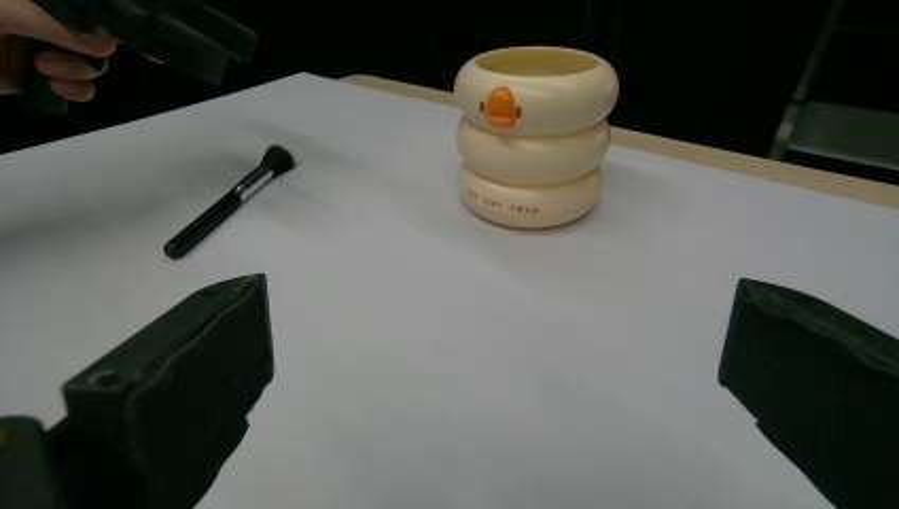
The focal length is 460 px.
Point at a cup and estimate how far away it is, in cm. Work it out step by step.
Pixel: (537, 136)
Edges: (456, 137), (609, 137)
Apparent span = 609 − 456 = 153 px
True span ≈ 9.6 cm
Distance from the camera = focal length × true span / apparent span = 460 × 9.6 / 153 = 28.9 cm
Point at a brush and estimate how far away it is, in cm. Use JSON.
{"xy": [227, 208], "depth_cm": 34.3}
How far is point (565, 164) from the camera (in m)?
0.278
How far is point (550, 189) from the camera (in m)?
0.289
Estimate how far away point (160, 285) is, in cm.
28.2
